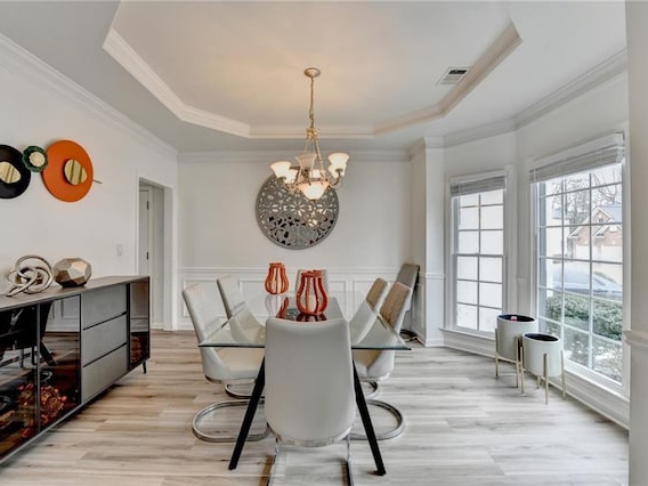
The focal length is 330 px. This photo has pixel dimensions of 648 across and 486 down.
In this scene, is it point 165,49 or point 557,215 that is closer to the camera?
point 165,49

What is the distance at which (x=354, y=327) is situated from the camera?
2.27 metres

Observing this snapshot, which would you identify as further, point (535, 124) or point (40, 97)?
point (535, 124)

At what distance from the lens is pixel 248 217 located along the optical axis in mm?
4738

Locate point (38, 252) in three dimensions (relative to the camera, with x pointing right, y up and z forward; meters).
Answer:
(-2.13, -0.07, 2.43)

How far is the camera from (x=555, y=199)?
3.08 m

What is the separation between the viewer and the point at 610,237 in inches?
98.4

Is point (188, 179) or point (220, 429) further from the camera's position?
point (188, 179)

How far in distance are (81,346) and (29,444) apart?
0.62 meters

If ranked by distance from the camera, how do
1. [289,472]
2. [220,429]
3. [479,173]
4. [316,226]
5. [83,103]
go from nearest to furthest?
[289,472] → [220,429] → [83,103] → [479,173] → [316,226]

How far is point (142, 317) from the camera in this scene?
10.5 feet

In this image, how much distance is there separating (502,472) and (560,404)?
3.87 feet

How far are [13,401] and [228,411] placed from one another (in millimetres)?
1336

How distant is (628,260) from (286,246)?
3.57 meters

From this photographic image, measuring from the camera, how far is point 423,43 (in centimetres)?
236

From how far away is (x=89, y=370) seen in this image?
2.47 meters

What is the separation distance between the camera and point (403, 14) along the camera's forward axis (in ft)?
6.71

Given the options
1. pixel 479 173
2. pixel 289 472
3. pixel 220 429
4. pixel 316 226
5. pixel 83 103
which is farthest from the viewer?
pixel 316 226

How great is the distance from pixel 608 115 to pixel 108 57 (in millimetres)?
3648

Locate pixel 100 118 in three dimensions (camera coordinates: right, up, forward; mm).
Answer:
(-2118, 1186, 3102)

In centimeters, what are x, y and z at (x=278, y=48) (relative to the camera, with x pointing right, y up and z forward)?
(-33, 141, 238)

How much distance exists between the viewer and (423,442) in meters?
2.16

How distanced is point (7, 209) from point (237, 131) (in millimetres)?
2359
